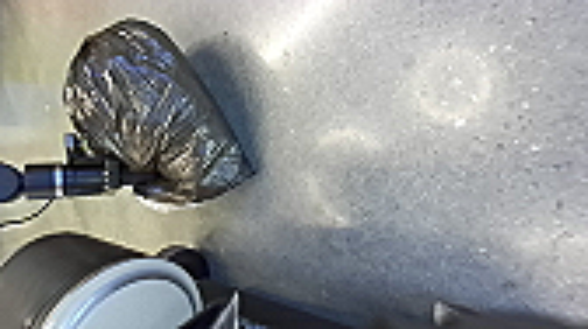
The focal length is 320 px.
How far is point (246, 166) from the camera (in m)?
0.548
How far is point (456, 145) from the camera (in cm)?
36.9
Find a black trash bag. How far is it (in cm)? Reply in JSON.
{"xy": [148, 120], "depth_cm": 47.7}
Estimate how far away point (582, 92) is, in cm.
29.6
